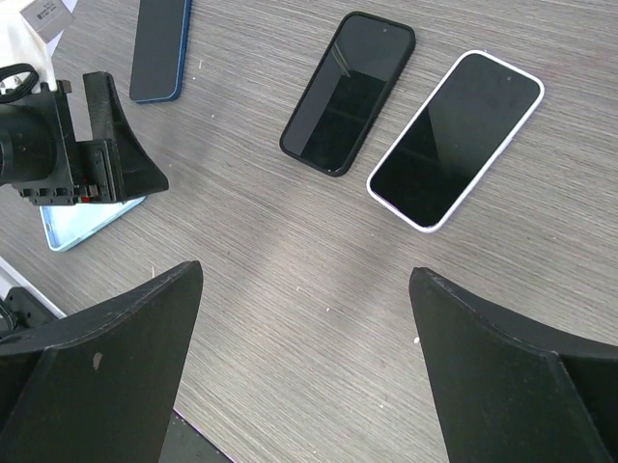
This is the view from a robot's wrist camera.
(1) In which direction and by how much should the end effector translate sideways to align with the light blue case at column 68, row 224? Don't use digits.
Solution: left by twenty-nine centimetres
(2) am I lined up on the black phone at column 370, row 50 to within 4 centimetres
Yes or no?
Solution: no
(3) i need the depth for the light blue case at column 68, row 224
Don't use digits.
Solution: forty-six centimetres
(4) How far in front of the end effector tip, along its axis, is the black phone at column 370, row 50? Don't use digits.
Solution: twenty-seven centimetres
